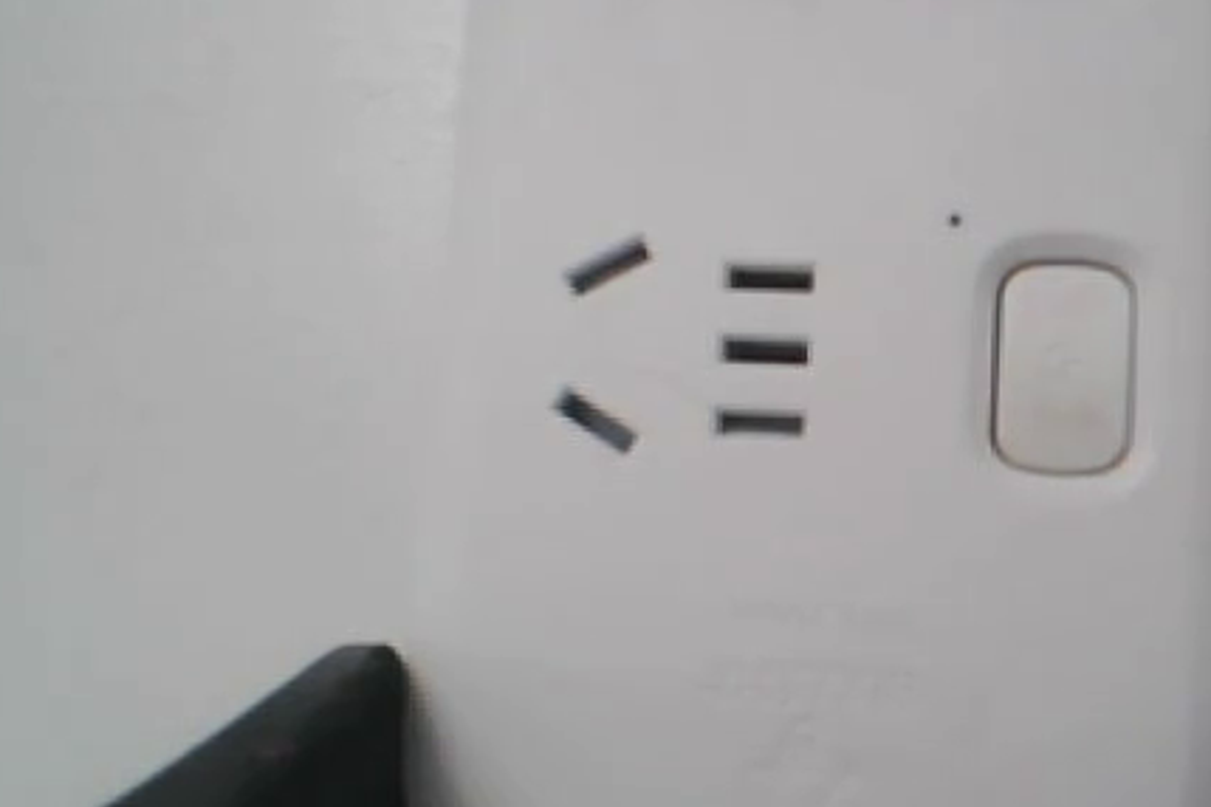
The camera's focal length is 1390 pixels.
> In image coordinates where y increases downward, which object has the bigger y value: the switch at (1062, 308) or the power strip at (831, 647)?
The power strip
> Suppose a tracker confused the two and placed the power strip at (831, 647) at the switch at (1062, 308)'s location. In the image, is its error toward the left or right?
Right
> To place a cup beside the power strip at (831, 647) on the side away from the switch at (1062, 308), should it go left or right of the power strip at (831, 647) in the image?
Left
